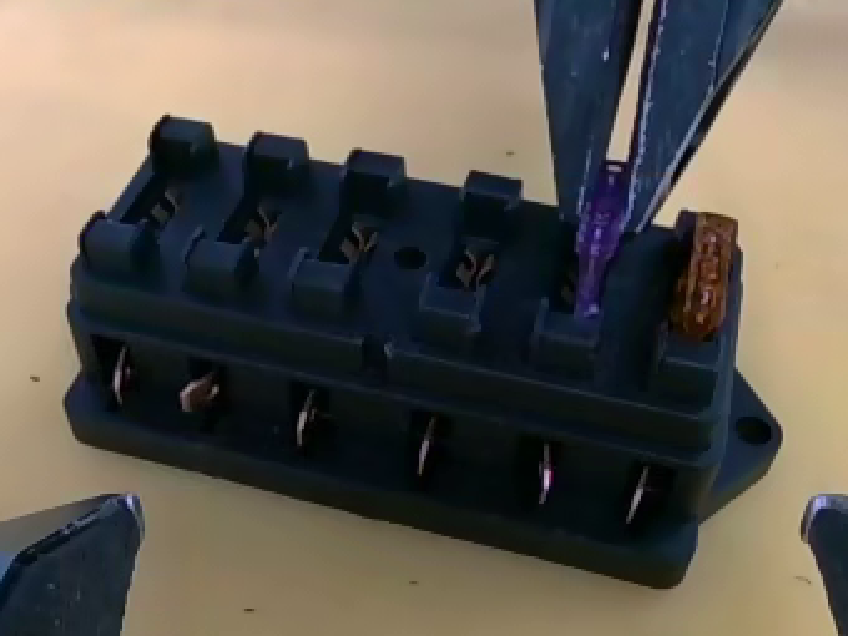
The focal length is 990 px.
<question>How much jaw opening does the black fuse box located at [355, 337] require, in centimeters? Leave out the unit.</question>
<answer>5.1</answer>
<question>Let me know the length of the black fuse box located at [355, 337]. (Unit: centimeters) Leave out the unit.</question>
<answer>10.7</answer>
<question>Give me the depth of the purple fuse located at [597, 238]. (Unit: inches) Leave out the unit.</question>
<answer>5.0</answer>
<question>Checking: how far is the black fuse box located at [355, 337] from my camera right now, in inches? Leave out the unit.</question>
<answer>5.3</answer>
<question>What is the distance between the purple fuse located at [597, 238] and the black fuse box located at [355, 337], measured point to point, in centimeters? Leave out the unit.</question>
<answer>3.4</answer>
